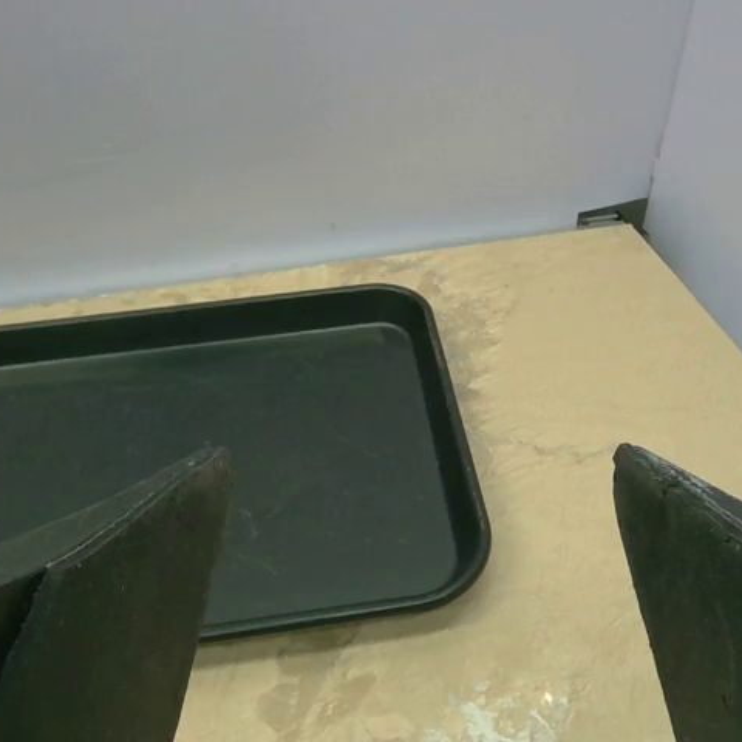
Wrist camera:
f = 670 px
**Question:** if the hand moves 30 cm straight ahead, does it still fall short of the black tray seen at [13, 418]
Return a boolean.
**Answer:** false

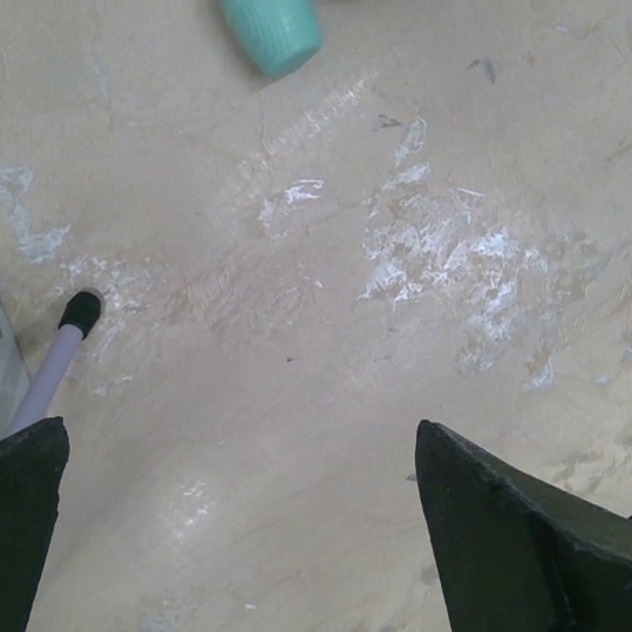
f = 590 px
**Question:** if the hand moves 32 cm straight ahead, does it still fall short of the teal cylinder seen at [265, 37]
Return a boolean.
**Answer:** false

